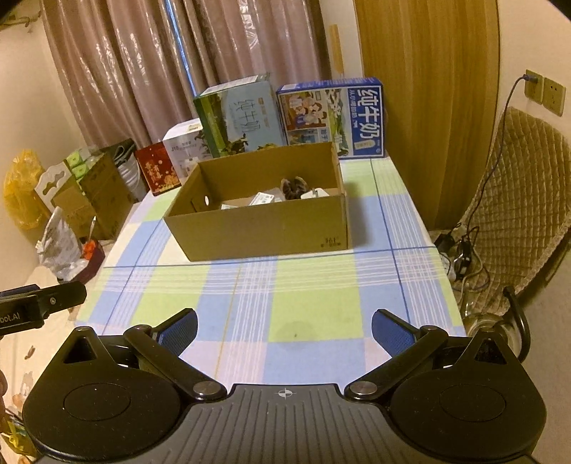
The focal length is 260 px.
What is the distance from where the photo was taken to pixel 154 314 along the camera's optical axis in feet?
1.573

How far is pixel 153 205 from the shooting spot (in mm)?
778

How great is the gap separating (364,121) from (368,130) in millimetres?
29

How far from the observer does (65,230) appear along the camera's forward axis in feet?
3.326

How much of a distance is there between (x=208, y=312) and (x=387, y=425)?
46.1cm

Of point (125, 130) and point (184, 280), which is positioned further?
point (125, 130)

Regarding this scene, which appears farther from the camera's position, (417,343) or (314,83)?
(314,83)

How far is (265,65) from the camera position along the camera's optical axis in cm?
125.7

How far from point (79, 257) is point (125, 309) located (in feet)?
2.939

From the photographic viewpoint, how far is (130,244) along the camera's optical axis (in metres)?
0.661

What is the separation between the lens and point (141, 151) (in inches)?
27.64

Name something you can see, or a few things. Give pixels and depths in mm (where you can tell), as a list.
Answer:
- checked tablecloth [314, 286]: 466 mm
- quilted chair [518, 200]
- open cardboard box [264, 232]: 486 mm

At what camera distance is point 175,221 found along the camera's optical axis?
47.9 cm

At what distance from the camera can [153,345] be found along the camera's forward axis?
2.93 inches

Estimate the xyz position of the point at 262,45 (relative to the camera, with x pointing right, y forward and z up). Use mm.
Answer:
(-127, 1174, 1124)

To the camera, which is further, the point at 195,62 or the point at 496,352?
the point at 195,62

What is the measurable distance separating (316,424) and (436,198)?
42.80 inches

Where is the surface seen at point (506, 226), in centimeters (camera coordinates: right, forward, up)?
(70.7, 63.6, 6.7)
